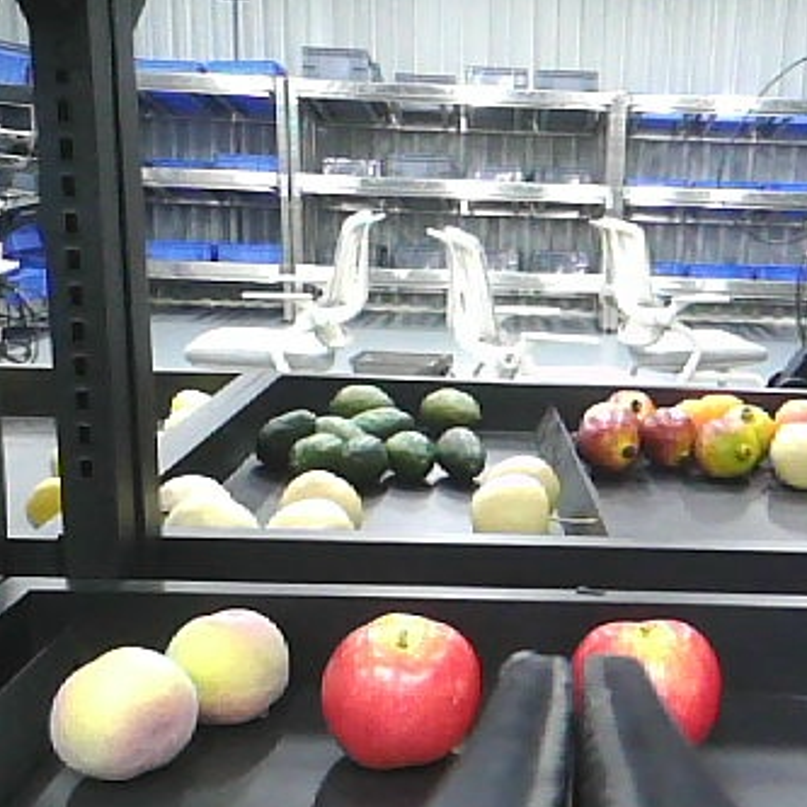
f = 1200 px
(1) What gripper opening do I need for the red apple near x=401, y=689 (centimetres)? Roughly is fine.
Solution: 10 cm
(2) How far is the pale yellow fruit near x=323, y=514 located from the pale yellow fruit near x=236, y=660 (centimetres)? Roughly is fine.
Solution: 25 cm
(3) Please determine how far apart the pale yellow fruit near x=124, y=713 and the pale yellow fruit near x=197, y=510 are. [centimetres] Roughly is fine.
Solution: 33 cm
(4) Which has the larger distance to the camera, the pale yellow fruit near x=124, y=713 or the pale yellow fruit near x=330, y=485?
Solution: The pale yellow fruit near x=330, y=485
